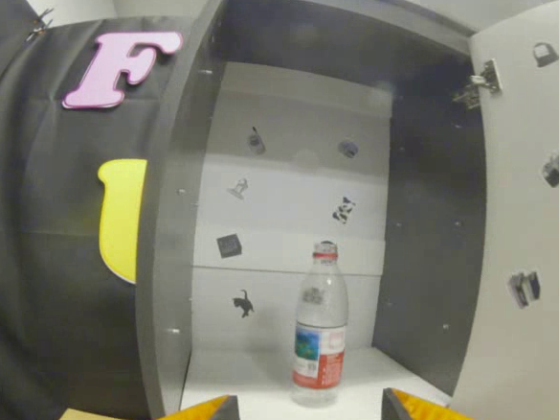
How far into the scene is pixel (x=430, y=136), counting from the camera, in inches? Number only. 18.0
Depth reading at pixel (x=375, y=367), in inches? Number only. 17.0
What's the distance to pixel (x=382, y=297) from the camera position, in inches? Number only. 21.5
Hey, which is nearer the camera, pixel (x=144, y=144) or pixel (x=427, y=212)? pixel (x=427, y=212)
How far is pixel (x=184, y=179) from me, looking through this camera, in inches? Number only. 12.8
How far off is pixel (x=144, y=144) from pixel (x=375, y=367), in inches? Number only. 28.7
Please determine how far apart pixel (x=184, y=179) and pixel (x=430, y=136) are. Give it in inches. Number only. 15.4
